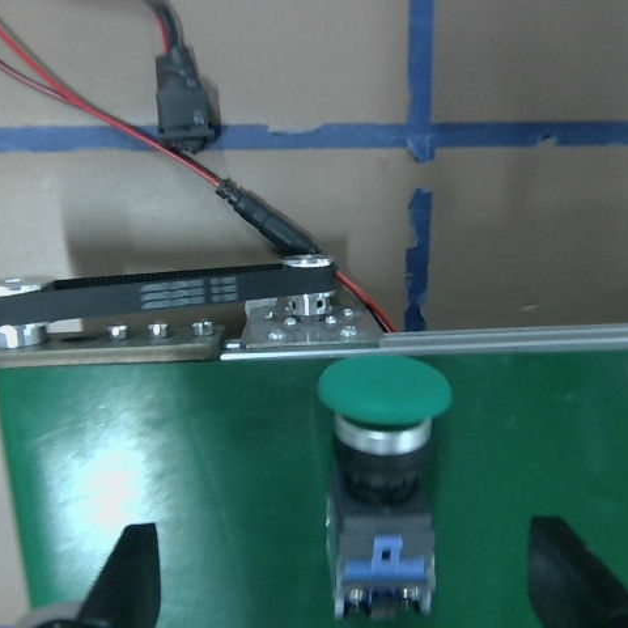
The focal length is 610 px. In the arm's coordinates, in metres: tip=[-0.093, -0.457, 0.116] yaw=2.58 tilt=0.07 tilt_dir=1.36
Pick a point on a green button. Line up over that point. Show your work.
Green button: pixel (385, 391)
Where the gripper would land: (325, 460)
Offset right in the picture ≈ 0.018 m
Offset up in the picture ≈ 0.028 m
Picture right, in the arm's axes = (cos(yaw), sin(yaw)) = (cos(2.58), sin(2.58)) = (-0.846, 0.533)
Picture up, in the arm's axes = (-sin(yaw), cos(yaw)) = (-0.533, -0.846)
Move = offset right * picture right + offset up * picture up = 0.018 * (-0.846, 0.533) + 0.028 * (-0.533, -0.846) = (-0.030, -0.014) m
New position = tip + move = (-0.093, -0.457) + (-0.030, -0.014) = (-0.123, -0.471) m
Distance to move = sqrt((-0.030)^2 + (-0.014)^2) = 0.033 m
Lined up before moving (within 0.02 m)? 0.033 >= 0.02, so no
